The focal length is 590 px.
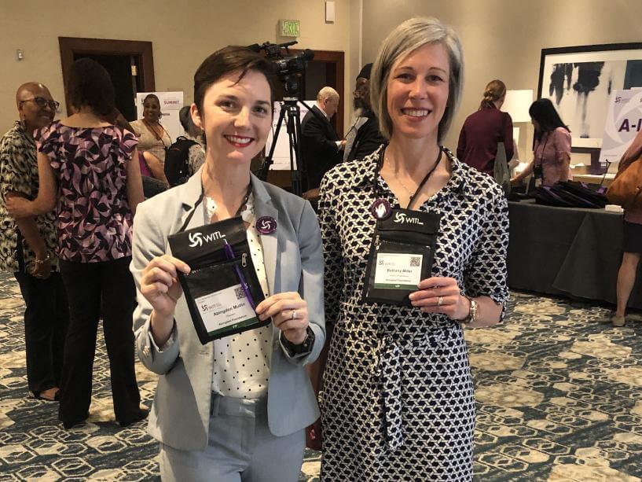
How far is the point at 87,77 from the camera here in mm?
2518

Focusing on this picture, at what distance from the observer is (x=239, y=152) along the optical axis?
113 centimetres

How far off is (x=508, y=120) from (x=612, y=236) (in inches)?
70.9

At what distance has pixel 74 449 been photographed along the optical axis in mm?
2637

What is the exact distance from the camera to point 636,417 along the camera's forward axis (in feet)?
9.51

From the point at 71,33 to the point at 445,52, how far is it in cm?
734

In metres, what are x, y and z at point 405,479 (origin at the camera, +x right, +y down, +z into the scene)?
(0.19, 0.53, 1.32)

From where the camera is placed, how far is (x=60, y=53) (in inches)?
290

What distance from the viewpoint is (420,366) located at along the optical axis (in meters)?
1.29

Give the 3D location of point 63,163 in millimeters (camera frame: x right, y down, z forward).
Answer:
(-1088, -325, 2492)

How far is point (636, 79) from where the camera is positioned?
610 centimetres

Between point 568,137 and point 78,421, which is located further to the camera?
point 568,137

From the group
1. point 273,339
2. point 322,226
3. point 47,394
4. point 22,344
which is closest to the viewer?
point 273,339

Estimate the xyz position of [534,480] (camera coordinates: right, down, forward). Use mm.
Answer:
(868, 970, 2396)

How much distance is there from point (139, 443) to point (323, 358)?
161 centimetres

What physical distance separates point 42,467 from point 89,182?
1.22 metres

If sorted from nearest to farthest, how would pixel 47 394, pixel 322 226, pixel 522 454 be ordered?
1. pixel 322 226
2. pixel 522 454
3. pixel 47 394

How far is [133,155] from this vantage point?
8.42 feet

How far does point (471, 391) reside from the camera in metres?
1.36

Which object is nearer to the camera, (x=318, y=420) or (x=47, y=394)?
(x=318, y=420)

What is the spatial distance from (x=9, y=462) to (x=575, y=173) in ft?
20.0

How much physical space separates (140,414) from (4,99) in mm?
5719

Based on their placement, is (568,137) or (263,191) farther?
(568,137)
